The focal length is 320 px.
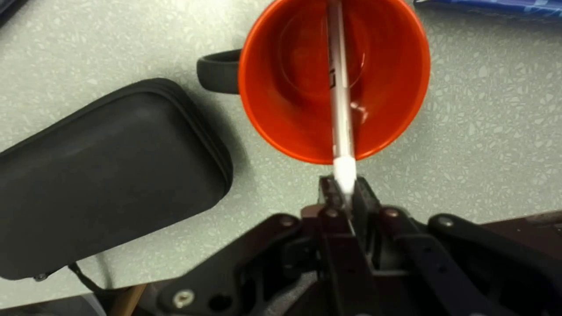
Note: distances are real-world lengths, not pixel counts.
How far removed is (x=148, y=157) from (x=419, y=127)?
0.648 feet

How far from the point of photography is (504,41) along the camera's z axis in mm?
216

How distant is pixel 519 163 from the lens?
25.6 centimetres

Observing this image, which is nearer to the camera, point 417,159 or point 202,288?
point 202,288

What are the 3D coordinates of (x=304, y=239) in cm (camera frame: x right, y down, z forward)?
(0.8, 3.0, 12.0)

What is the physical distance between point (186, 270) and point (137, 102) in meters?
0.208

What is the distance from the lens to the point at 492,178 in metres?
0.264

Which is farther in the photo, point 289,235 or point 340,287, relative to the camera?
point 289,235

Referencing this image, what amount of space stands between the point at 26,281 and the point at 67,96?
0.809 feet

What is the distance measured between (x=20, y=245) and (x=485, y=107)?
37.4 cm

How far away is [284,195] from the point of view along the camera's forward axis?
28.7cm

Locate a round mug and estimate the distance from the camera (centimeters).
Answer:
(302, 87), 22.9 centimeters

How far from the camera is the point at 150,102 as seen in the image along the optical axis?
20.1 centimetres

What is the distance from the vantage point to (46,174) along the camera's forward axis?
21.9 cm

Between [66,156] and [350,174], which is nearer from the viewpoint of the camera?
[350,174]

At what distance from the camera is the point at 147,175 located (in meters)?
0.219

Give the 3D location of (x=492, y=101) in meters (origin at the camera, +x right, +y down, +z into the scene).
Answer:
(0.153, -0.042, 0.235)

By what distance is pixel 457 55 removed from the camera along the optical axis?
222mm
